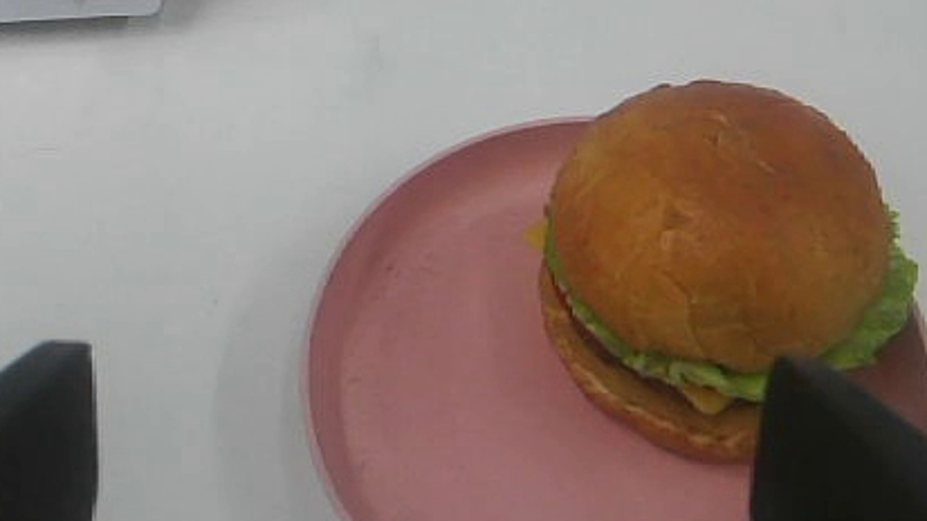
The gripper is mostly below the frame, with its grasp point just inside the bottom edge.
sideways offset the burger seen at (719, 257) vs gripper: 7.5 centimetres to the right
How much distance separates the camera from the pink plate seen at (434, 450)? Approximately 35.8 centimetres
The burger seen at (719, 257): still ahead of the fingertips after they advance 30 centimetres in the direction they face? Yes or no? No
